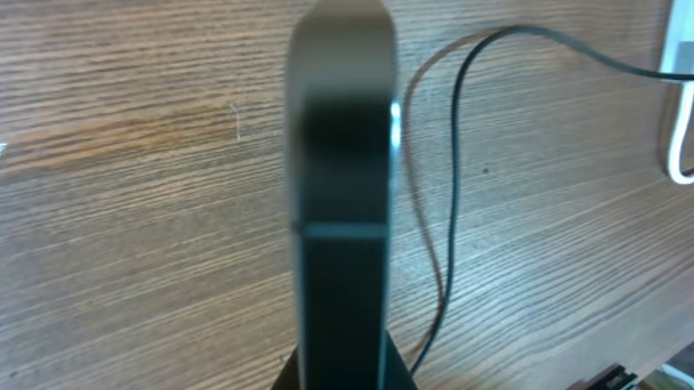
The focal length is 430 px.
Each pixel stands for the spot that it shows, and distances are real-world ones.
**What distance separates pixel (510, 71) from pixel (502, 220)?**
10.2 centimeters

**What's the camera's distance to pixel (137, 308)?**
Maybe 19.6 centimeters.

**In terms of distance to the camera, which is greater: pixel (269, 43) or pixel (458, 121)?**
The farther one is pixel (458, 121).

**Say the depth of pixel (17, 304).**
That's 17.2 centimeters.

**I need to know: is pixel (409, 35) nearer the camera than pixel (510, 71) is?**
yes

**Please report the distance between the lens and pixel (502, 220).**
30.2 centimeters.

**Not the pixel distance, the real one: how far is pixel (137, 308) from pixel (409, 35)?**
Estimated: 18.6 centimeters.

